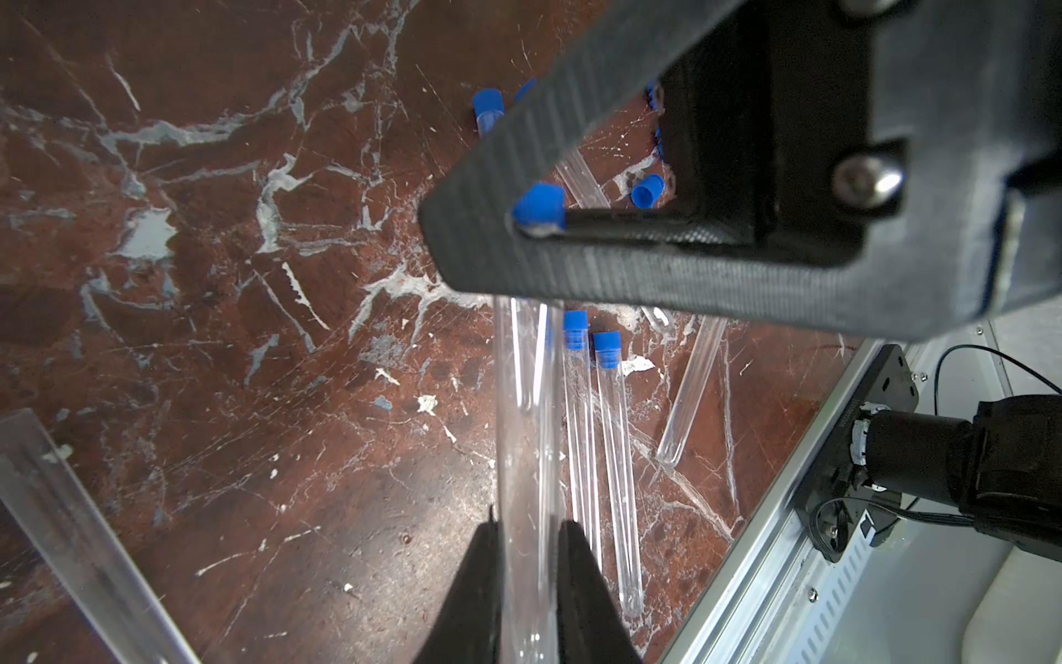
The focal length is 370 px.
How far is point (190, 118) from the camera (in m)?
0.149
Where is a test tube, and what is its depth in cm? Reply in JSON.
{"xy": [606, 340], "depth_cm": 21.6}
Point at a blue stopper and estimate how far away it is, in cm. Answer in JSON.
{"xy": [647, 190], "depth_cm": 23.5}
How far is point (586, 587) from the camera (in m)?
0.070
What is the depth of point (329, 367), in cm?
16.7
